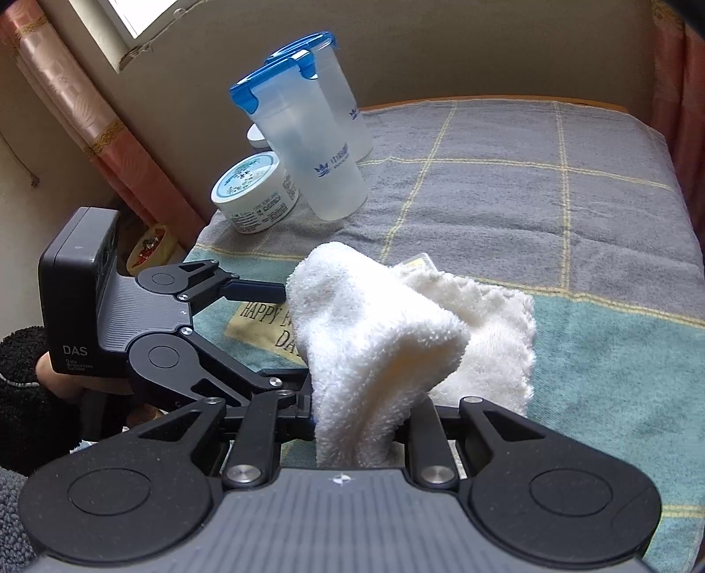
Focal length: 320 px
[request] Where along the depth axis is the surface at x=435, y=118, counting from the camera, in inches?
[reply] Around 15.1 in
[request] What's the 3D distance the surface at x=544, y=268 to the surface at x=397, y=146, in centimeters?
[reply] Around 24.7 cm
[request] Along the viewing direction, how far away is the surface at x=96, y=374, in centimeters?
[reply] Around 14.4 cm
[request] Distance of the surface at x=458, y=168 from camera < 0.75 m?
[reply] Yes
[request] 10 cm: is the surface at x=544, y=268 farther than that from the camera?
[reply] Yes
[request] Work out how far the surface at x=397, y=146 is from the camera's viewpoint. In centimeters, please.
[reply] Around 37.0 cm
